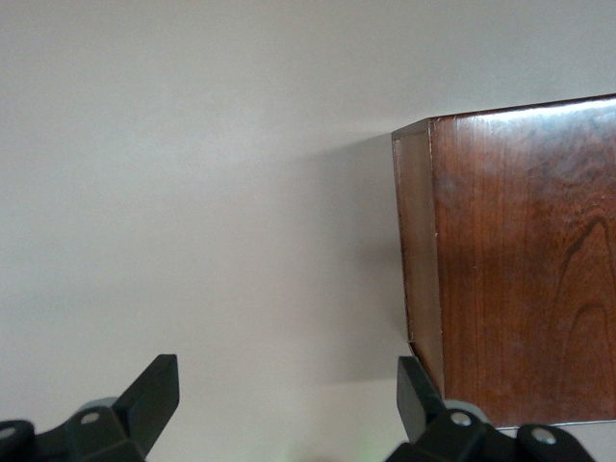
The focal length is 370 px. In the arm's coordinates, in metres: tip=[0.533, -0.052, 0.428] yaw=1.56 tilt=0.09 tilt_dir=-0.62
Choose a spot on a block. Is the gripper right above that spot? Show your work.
Block: at (505, 192)
Where the gripper would land: (319, 229)
Offset right in the image ≈ 0.191 m
Offset up in the image ≈ 0.067 m
Image right, in the arm's axes = (cos(yaw), sin(yaw)) = (cos(1.56), sin(1.56)) = (0.011, 1.000)
Image up, in the arm's axes = (-sin(yaw), cos(yaw)) = (-1.000, 0.011)
Move = offset right × image right + offset up × image up = 0.191 × (0.011, 1.000) + 0.067 × (-1.000, 0.011) = (-0.065, 0.192) m
Goal = tip + move = (0.533, -0.052) + (-0.065, 0.192) = (0.468, 0.140) m
Length of the move = √((-0.065)² + 0.192²) = 0.203 m
Lined up (within 0.02 m)? 0.203 ≥ 0.02, so no
